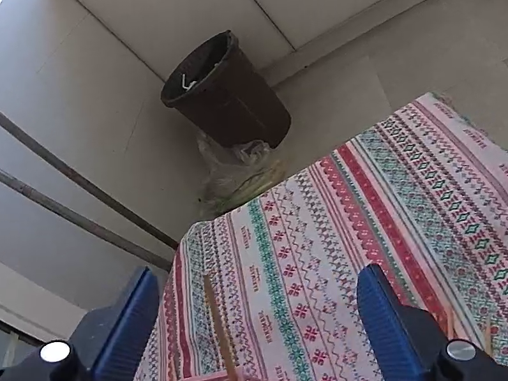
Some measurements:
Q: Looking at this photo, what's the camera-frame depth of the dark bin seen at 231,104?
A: About 97.4cm
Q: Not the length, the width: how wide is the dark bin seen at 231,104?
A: About 21.2cm
